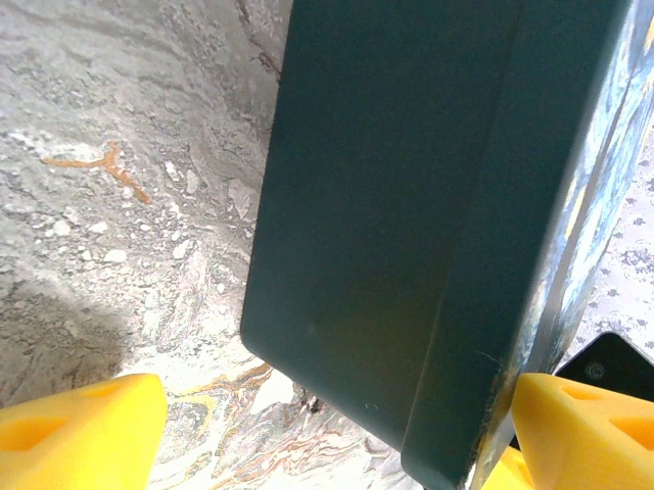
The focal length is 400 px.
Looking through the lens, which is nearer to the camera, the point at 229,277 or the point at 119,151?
the point at 119,151

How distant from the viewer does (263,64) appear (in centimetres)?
10.2

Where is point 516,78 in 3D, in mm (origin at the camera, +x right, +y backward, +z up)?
(30, -64, 27)

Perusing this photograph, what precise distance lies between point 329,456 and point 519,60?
191mm

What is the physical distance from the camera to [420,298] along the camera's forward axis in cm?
8.0

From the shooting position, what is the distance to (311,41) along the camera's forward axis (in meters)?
0.096

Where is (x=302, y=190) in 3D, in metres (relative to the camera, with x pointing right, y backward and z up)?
(-0.007, -0.101, 0.014)

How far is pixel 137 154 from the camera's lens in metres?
0.085

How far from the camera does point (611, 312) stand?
0.620m

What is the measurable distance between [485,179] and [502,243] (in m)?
0.011

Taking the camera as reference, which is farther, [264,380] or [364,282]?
[264,380]

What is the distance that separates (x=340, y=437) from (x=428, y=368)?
0.141 metres

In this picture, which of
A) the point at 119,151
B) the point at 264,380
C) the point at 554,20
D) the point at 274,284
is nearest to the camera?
the point at 554,20

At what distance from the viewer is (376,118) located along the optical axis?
0.270ft

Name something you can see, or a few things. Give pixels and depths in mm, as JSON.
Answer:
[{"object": "box", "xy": [388, 205], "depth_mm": 82}]

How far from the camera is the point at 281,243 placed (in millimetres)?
108

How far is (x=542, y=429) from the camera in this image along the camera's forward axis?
0.265ft

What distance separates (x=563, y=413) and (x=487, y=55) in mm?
66
